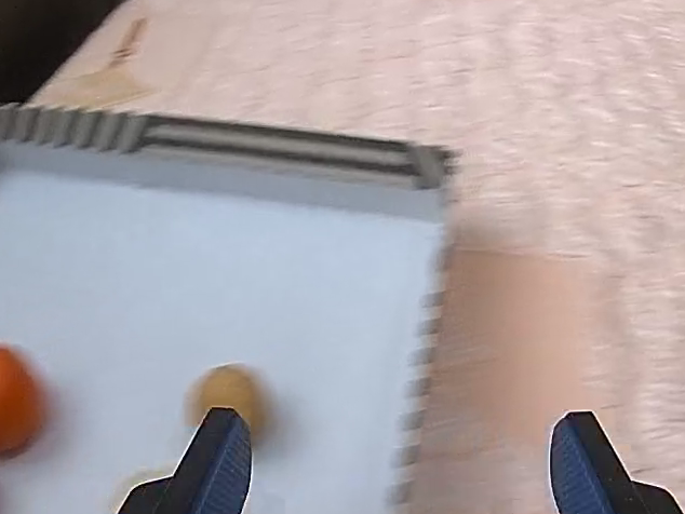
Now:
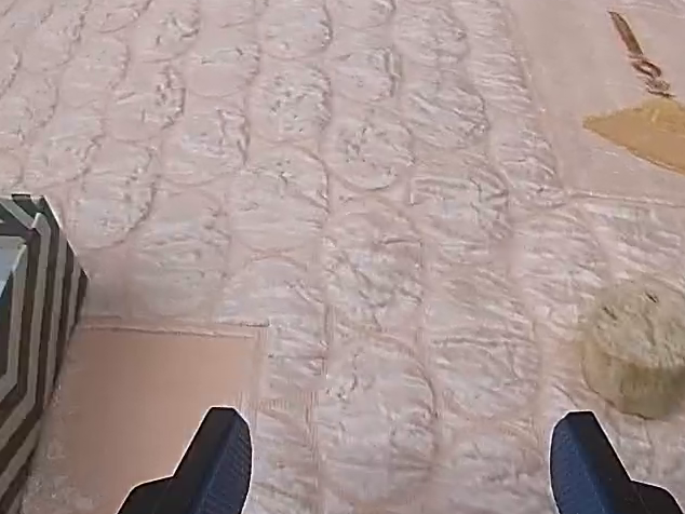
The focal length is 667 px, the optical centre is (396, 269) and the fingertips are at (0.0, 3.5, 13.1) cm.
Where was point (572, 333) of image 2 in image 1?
out of view
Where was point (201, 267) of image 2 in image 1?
[527, 220]
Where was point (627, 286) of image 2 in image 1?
out of view
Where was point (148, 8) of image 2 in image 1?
[422, 45]
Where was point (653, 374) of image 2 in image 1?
out of view
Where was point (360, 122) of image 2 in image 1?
[608, 145]
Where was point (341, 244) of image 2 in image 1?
[615, 216]
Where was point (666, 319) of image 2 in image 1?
out of view
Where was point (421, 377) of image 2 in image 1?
[680, 295]
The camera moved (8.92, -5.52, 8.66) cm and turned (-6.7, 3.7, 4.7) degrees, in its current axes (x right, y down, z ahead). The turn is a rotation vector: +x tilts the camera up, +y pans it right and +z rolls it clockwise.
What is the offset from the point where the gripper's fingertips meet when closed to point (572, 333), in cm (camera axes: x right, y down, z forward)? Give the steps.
Same point in image 1: out of view, so can't triangulate
Depth by eye ≈ 17.6 cm
Right of the camera ≈ 4.8 cm
Down from the camera ≈ 1.7 cm
Offset = (right, down, depth) − fingertips = (4.8, 1.7, 17.6) − (0.0, 3.5, 13.1) = (4.8, -1.8, 4.5) cm
Between the fingers? no
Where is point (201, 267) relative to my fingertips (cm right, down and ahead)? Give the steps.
Same point in image 1: (527, 220)
Lens distortion: small
With the camera's turn undone = (527, 220) rotated by (6.7, -3.7, -4.7) degrees = (477, 133)
Disparity in x = 477 − 201 = 276 px
Pixels from centre = 477 − 396 = 81 px
Depth = (focal length × move right − pixels from centre × move ahead) ÷ disparity = (667 × 8.92 − 81 × 8.66) ÷ 276 = (5949.64 − 701.46) ÷ 276 = 5248.18 ÷ 276 = 19.0 cm
Right of the camera ≈ -5.7 cm
Down from the camera ≈ -0.1 cm
Offset = (right, down, depth) − fingertips = (-5.7, -0.1, 19.0) − (0.0, 3.5, 13.1) = (-5.7, -3.6, 5.9) cm
Between the fingers? no
